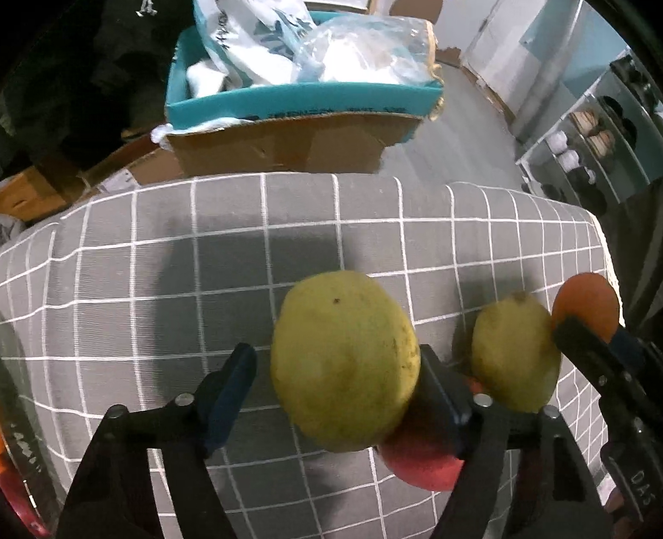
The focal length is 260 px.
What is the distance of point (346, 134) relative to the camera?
318 mm

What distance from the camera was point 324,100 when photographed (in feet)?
0.818

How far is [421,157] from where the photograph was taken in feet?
2.372

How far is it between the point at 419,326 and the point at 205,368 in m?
0.127

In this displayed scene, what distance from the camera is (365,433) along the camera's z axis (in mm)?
81

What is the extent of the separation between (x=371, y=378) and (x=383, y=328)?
0.059ft

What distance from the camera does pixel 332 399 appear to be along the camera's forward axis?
0.078 metres

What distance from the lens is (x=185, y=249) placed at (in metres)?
0.128

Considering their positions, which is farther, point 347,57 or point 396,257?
point 347,57

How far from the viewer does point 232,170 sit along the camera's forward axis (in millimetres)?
318

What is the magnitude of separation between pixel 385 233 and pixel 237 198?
8.8 cm

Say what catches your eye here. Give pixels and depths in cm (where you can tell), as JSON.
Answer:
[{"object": "red apple", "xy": [423, 463], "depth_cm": 8.5}, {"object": "large yellow-green fruit", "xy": [344, 361], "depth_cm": 8.0}, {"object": "glass plate", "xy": [20, 438]}, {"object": "smaller yellow fruit", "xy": [516, 353], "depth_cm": 10.8}]

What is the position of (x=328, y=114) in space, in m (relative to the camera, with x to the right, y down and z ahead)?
(-0.004, -0.184, 0.270)

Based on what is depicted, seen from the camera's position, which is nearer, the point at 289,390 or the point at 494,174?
the point at 289,390

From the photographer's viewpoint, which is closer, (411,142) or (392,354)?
(392,354)

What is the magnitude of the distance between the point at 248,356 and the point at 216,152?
27.5 centimetres

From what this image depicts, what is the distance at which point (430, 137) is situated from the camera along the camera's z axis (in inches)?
30.50

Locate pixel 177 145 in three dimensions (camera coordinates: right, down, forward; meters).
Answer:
(-0.178, -0.145, 0.239)
